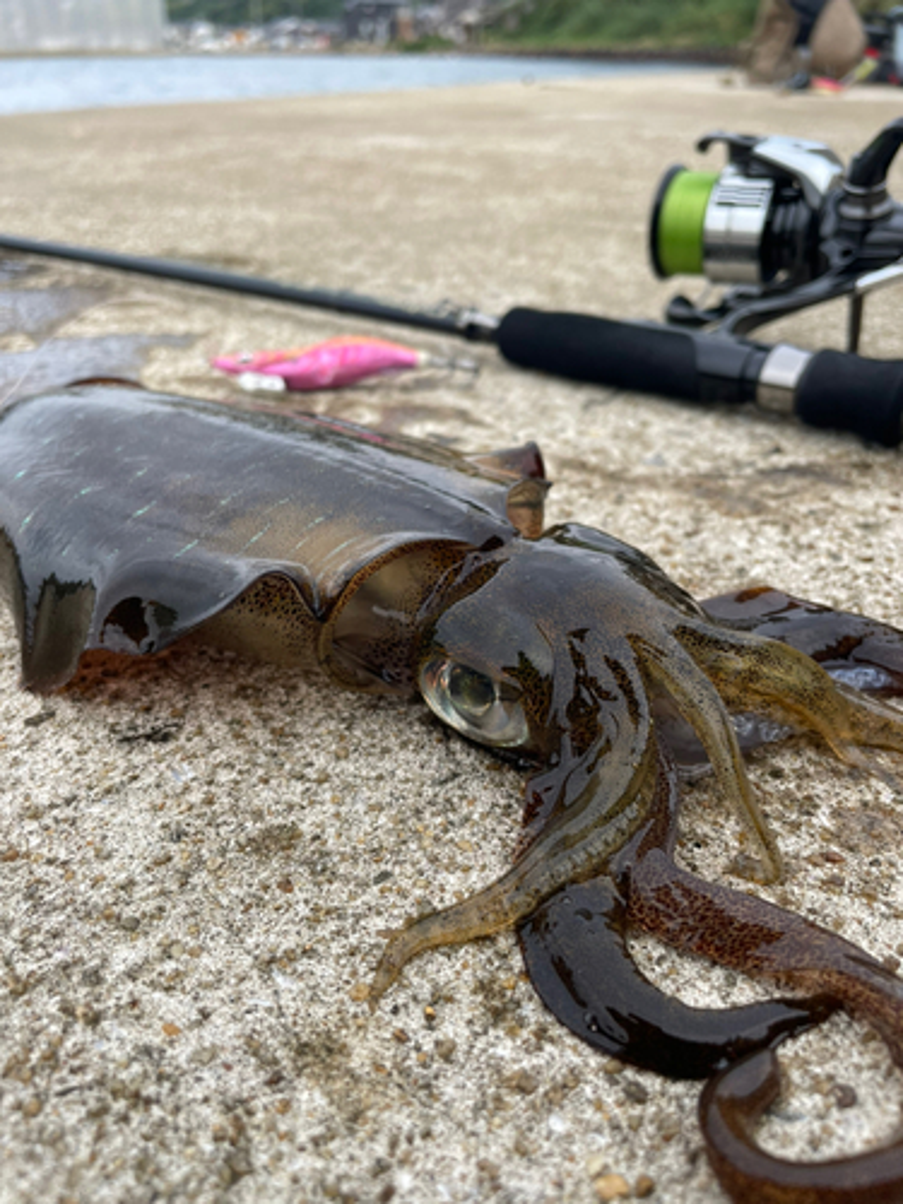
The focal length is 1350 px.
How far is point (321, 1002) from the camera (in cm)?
31.6
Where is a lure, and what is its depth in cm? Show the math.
Location: (328, 364)
Opposite edges: (215, 367), (470, 362)
Size in the image = √((470 - 215)² + (367 - 362)²) = 255 px
True size ≈ 10.7 cm
Distance = focal length · true size / size in the image = 1350 · 10.7 / 255 = 56.6 cm
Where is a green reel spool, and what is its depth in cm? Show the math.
Location: (680, 222)
Opposite edges: (670, 275), (689, 172)
Size in the image = √((689 - 670)² + (275 - 172)²) = 105 px
True size ≈ 4.2 cm
Distance = focal length · true size / size in the image = 1350 · 4.2 / 105 = 54.0 cm
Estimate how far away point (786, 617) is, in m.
0.38
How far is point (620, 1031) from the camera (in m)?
0.30
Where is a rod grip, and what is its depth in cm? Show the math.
Location: (603, 352)
Opposite edges: (497, 331), (699, 374)
Size in the image = √((699 - 497)² + (374 - 331)²) = 207 px
True size ≈ 8.6 cm
Distance = focal length · true size / size in the image = 1350 · 8.6 / 207 = 56.1 cm
